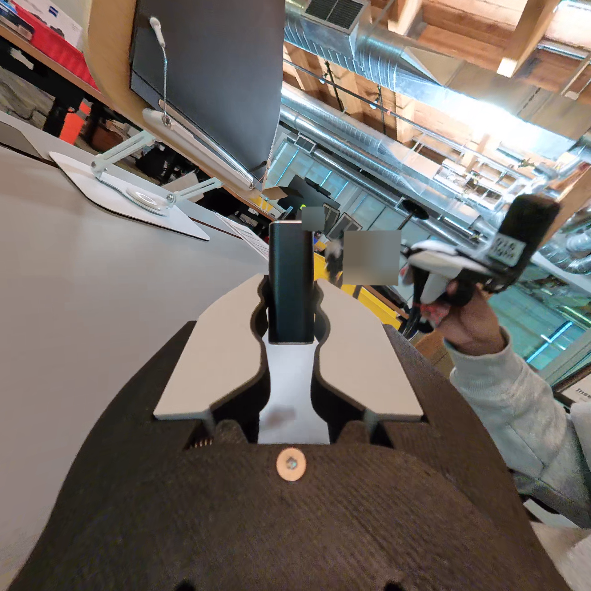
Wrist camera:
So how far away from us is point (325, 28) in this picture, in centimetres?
257.4 centimetres

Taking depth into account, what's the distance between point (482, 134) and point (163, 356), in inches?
180.5 inches

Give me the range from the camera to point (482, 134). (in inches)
128.4 inches

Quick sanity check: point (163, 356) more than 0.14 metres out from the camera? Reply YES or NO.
NO

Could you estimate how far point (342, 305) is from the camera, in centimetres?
10.2 centimetres

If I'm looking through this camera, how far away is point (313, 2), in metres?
2.591 metres

